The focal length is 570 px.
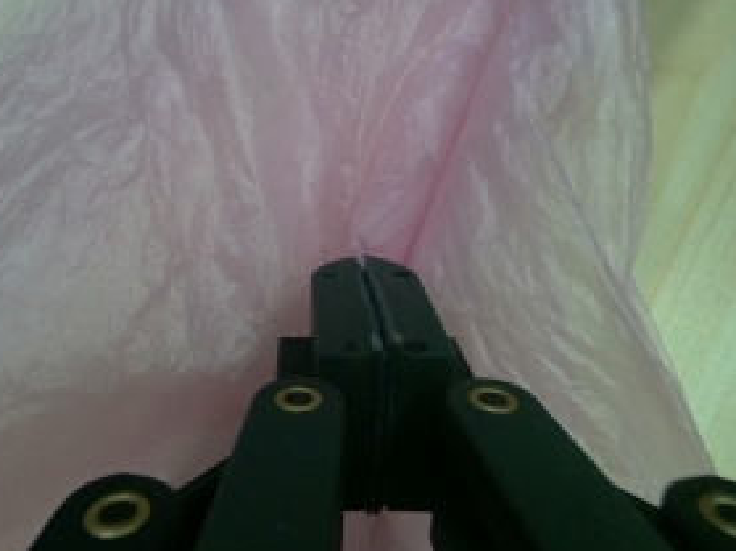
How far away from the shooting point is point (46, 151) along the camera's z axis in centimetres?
11.5

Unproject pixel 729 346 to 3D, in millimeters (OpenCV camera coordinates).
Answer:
(71, 14, 121)

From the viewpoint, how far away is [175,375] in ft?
0.332

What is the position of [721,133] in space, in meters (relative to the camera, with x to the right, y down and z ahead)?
(0.083, -0.034, 0.143)

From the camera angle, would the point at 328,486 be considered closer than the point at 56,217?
Yes

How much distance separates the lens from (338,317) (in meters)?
0.087

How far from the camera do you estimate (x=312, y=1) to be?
143 mm

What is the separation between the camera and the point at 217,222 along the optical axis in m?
0.113

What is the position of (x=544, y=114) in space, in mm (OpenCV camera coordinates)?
(37, -35, 126)

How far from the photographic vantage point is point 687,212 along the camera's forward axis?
0.439 feet

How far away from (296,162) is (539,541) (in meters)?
0.090

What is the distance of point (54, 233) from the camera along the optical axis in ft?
0.344

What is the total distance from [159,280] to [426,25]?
3.57 inches

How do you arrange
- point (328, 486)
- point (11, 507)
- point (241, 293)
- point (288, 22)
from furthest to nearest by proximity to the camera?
point (288, 22)
point (241, 293)
point (11, 507)
point (328, 486)

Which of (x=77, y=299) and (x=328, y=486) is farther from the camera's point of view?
(x=77, y=299)

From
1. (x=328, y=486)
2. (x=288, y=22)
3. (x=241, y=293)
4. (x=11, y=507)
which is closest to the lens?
(x=328, y=486)

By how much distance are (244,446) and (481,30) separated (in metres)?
0.120

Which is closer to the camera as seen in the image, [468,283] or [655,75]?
[468,283]

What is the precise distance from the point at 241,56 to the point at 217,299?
0.206 ft

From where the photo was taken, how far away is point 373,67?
0.136 m

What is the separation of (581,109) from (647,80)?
23 millimetres

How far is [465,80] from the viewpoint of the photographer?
13.6cm
